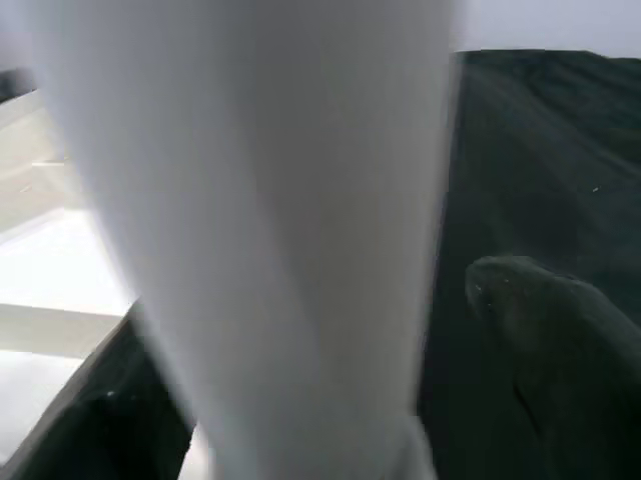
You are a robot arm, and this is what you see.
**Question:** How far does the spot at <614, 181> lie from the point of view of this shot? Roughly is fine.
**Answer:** ~11 inches

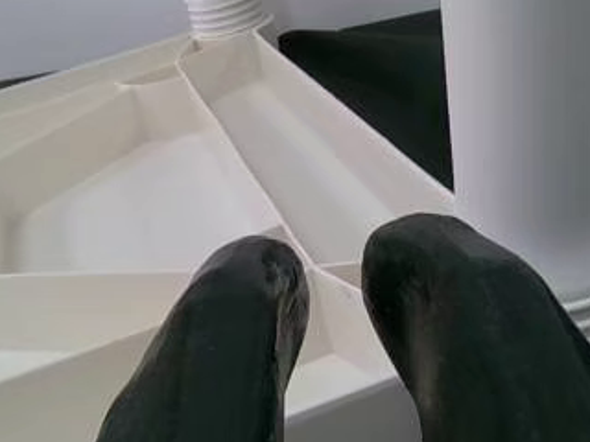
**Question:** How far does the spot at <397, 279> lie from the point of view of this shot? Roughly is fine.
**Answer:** ~4 inches

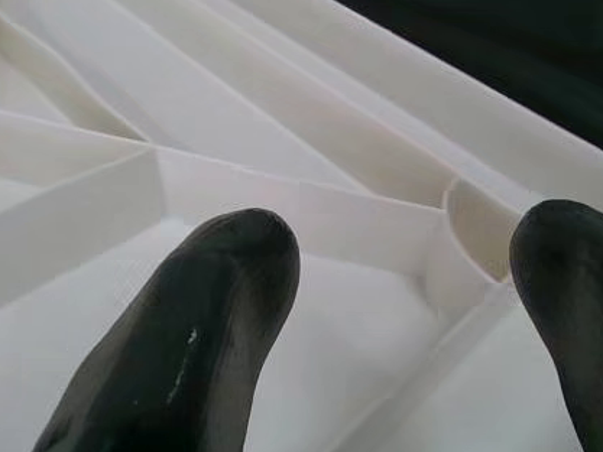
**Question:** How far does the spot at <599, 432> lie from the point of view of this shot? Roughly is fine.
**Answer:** ~3 inches

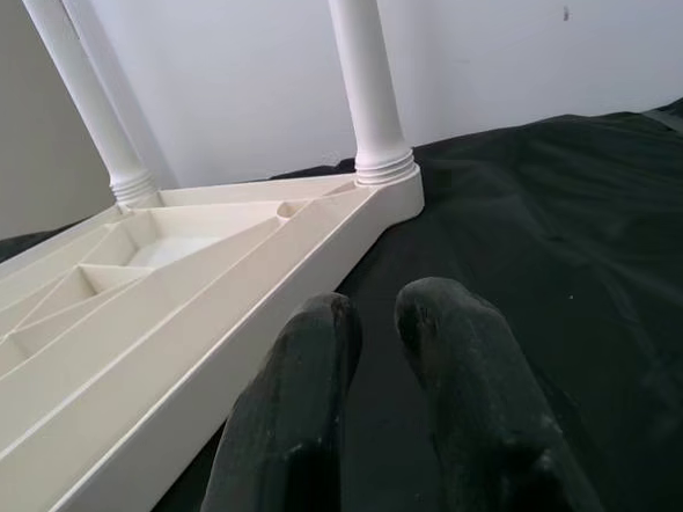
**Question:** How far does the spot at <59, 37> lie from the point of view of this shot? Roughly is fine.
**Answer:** ~19 inches

